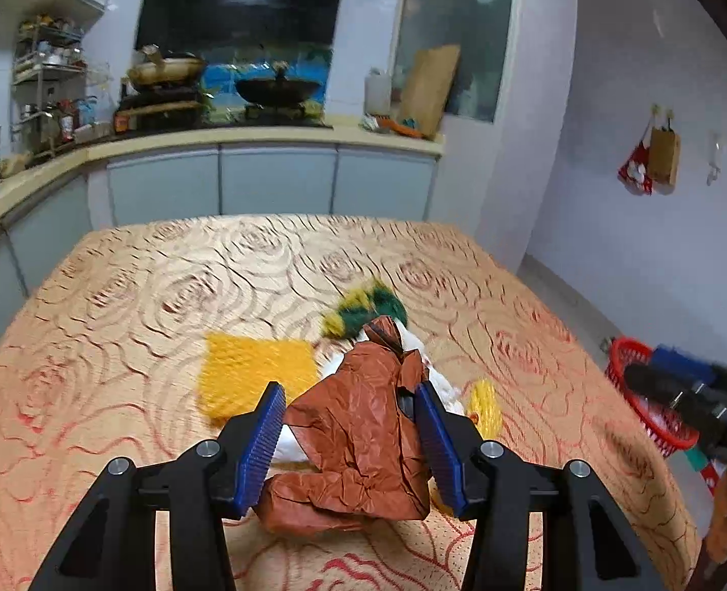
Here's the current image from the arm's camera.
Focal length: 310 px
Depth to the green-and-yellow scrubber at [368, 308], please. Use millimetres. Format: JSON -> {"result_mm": 265}
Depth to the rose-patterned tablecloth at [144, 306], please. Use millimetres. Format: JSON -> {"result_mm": 249}
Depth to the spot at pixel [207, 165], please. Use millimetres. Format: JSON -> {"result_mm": 788}
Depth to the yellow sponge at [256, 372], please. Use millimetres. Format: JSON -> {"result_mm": 189}
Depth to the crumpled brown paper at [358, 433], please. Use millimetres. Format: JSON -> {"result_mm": 103}
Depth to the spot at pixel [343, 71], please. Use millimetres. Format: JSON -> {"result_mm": 1227}
